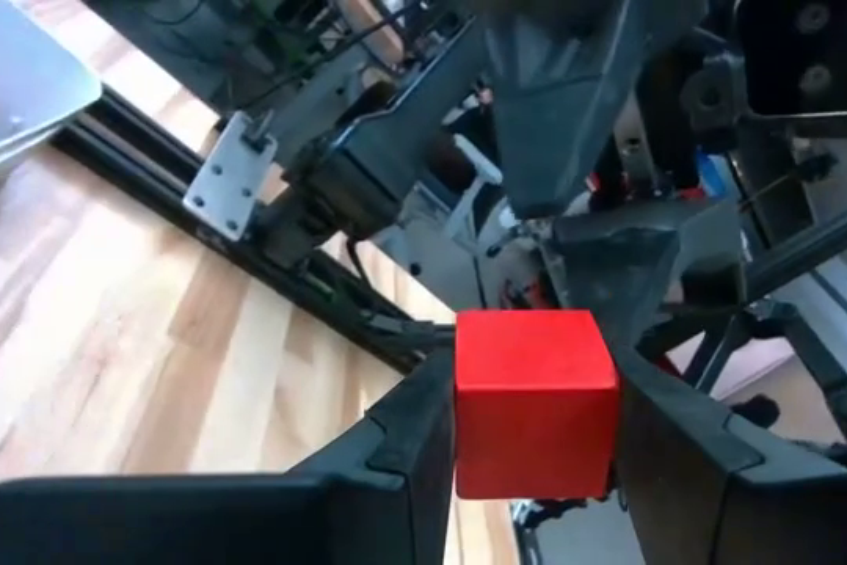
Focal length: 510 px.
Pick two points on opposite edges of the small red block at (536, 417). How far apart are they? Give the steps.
True span ≈ 3.8 cm
Edges: (536, 311), (536, 498)
Span in pixels = 498 - 311 = 187 px
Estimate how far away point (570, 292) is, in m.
0.151
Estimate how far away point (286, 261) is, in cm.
43.8
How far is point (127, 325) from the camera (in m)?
0.318
